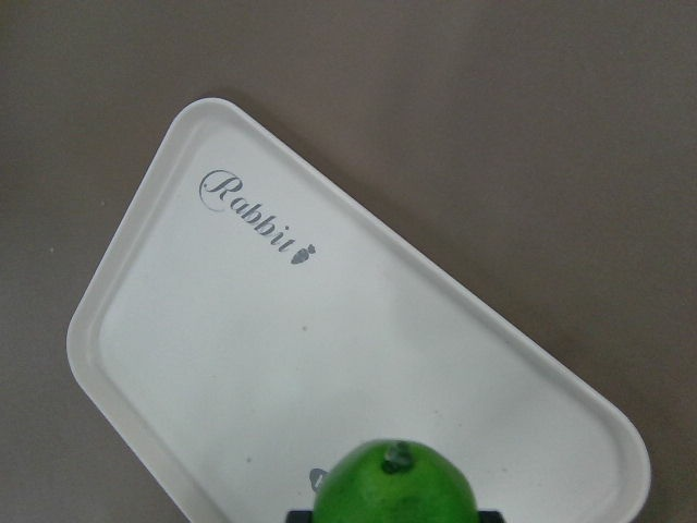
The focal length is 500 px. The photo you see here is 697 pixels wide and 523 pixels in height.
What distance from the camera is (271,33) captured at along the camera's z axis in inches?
11.26

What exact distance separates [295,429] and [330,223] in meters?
0.12

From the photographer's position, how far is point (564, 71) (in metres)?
0.23

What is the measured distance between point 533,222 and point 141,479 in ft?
1.00

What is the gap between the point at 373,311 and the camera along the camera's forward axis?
267mm

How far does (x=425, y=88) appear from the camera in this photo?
0.25m

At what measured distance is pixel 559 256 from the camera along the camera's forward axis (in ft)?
0.76

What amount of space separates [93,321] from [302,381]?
6.57 inches

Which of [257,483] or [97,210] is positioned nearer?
[257,483]

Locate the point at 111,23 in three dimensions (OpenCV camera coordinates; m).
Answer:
(-0.159, -0.158, 0.336)

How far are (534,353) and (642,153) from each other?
0.10 meters

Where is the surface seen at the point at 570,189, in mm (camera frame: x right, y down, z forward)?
(99, -32, 227)

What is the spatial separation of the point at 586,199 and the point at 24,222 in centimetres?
38.7

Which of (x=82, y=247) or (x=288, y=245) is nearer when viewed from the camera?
(x=288, y=245)

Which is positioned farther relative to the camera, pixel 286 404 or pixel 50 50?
pixel 50 50

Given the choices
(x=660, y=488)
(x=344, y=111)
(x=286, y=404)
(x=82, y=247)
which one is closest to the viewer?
(x=660, y=488)

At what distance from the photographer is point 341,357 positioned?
0.28 meters

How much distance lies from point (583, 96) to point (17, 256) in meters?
0.40

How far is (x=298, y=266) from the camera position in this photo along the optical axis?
0.28m

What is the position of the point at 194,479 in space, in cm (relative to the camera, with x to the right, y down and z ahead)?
(-10.0, 14.2, 32.4)

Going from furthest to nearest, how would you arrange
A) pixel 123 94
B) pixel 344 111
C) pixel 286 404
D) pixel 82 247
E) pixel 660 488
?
pixel 82 247 > pixel 123 94 > pixel 286 404 > pixel 344 111 > pixel 660 488

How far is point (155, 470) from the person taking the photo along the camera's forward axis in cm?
32.4

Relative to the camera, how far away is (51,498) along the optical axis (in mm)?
387
